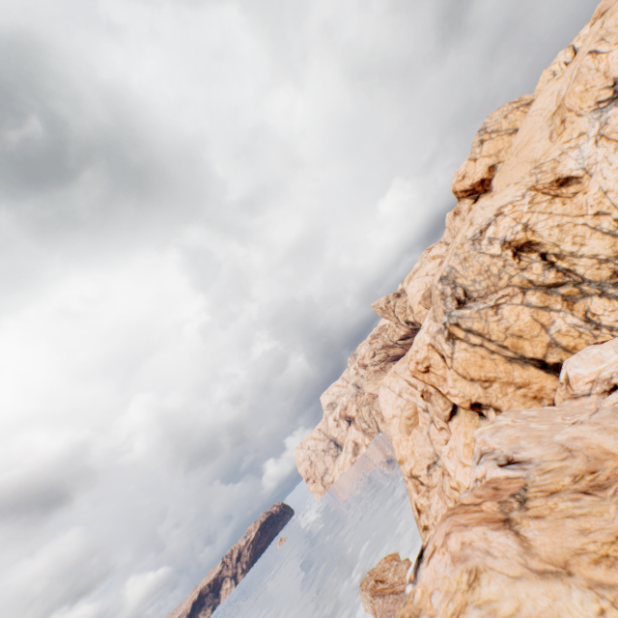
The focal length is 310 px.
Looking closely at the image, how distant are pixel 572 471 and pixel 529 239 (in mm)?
19346

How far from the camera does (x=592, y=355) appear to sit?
16016mm

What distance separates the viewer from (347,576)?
191 ft

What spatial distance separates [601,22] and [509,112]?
722 inches

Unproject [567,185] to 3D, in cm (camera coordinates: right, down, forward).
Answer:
(2068, -986, 2473)

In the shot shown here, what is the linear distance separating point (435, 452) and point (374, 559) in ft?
79.1

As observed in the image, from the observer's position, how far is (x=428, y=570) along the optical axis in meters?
10.2

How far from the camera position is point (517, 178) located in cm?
3378

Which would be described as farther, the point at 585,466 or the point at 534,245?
the point at 534,245

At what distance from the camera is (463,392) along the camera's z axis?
1163 inches

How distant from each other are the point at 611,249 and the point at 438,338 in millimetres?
14061

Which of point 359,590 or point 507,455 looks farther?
point 359,590

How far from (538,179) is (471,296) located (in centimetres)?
1111

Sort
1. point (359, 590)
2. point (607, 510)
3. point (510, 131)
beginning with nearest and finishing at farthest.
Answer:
point (607, 510), point (510, 131), point (359, 590)

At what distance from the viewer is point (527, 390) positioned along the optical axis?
25.5 metres

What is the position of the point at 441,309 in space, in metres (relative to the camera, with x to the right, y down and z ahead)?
(12.82, 0.05, 29.84)

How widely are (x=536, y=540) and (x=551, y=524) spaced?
730 mm

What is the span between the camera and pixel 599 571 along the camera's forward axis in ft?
23.2

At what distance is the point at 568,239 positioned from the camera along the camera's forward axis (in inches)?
901

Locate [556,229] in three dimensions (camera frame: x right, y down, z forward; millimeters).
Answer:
(18699, -6014, 23328)

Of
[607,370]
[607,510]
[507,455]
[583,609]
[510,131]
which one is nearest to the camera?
[583,609]

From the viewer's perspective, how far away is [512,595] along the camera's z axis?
7488 mm

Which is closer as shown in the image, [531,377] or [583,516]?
[583,516]
